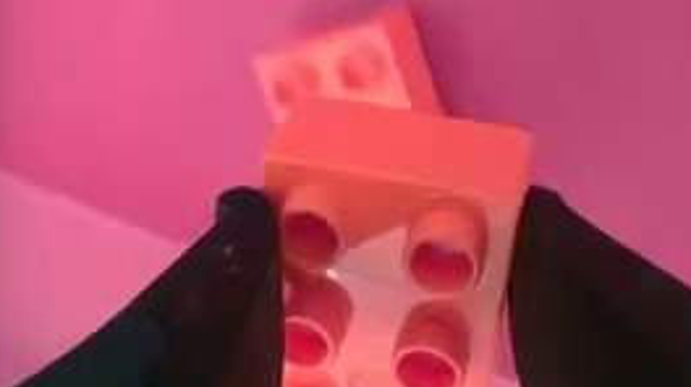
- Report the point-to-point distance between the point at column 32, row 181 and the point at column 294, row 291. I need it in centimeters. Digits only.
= 16.8
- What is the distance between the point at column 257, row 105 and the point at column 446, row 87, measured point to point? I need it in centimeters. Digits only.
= 4.8
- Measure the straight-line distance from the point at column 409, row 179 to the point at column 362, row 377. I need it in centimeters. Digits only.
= 2.7
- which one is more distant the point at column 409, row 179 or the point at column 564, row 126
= point at column 564, row 126
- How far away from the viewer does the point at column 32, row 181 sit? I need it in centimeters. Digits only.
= 24.7
